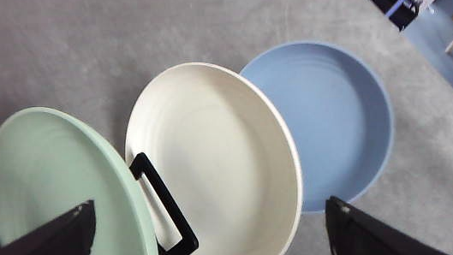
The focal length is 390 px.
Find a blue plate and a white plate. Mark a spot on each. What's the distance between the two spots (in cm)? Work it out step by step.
Blue plate: at (331, 102), depth ≈ 45.0 cm
White plate: at (217, 141), depth ≈ 36.4 cm
Difference across the image ≈ 14.0 cm
Depth difference = 45.0 - 36.4 = 8.6 cm
Straight-line distance = sqrt(difference across the image^2 + depth difference^2) = sqrt(14.0^2 + 8.6^2) = 16.4 cm
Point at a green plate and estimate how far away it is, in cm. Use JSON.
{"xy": [48, 163], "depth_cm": 29.9}
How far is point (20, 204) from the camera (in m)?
0.323
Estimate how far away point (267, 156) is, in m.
0.326
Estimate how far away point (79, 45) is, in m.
0.520
